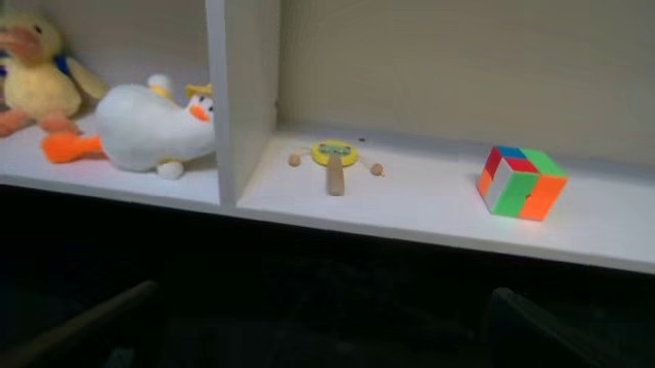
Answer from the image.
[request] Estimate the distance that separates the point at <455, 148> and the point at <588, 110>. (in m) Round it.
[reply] 0.16 m
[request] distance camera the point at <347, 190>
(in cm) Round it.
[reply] 32 cm
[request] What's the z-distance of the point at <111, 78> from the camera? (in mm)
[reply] 408 mm
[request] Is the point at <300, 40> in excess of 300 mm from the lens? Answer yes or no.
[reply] yes
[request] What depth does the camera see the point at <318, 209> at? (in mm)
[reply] 295 mm
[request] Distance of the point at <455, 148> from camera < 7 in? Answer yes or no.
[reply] no
